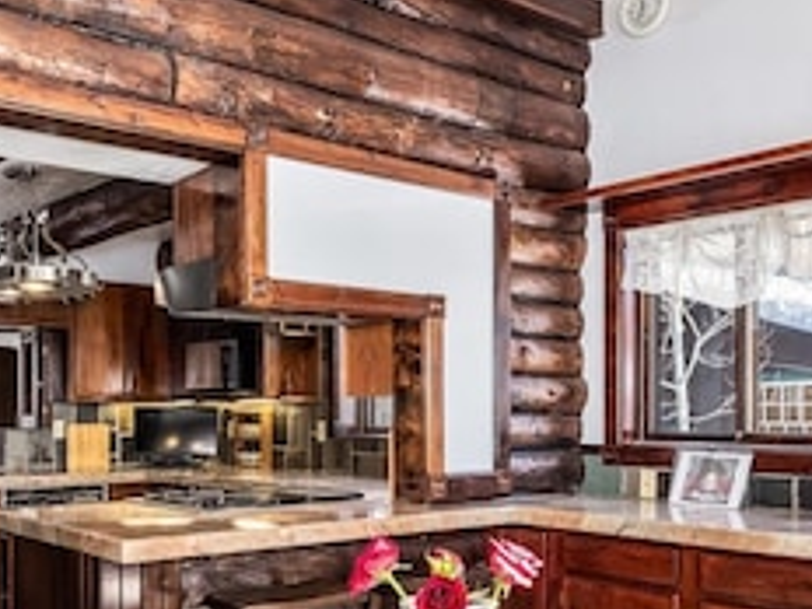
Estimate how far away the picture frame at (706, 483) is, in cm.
428.1
